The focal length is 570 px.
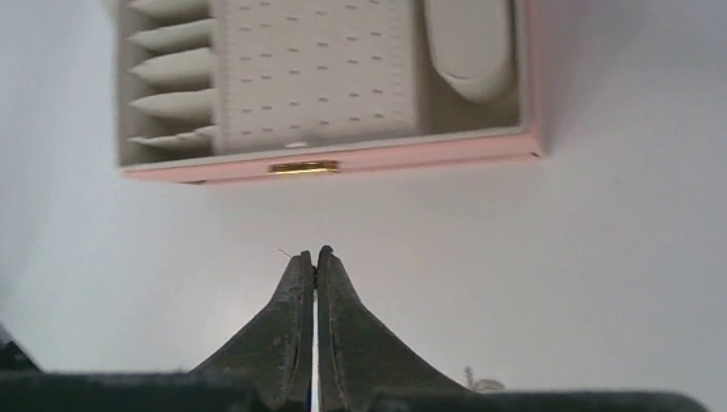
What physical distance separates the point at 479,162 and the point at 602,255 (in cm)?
8.0

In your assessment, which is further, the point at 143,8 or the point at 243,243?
the point at 243,243

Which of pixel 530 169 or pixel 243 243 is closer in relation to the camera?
pixel 530 169

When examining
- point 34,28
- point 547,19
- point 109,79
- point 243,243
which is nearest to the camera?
point 547,19

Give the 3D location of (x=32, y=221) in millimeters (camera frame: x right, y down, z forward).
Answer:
(-276, 13, 449)

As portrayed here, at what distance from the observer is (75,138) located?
0.436m

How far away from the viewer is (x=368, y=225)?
13.70 inches

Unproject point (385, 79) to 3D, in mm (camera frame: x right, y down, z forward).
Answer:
(10, -60, 268)

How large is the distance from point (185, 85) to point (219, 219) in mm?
106

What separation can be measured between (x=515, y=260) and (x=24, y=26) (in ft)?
1.444

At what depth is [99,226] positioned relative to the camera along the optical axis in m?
0.424

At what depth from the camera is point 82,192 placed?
0.431m

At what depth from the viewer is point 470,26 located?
245 mm

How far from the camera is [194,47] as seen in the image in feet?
1.033

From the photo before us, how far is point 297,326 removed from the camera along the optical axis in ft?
0.314

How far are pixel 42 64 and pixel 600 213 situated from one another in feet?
1.430

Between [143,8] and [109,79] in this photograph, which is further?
[109,79]

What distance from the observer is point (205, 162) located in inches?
11.64

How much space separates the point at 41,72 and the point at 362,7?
322 mm

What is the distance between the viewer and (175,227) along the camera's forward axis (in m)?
0.399

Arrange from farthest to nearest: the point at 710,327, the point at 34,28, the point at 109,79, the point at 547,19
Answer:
the point at 34,28, the point at 109,79, the point at 547,19, the point at 710,327

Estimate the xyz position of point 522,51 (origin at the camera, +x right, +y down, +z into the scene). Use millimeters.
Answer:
(65, -64, 238)

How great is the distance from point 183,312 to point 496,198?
0.229m
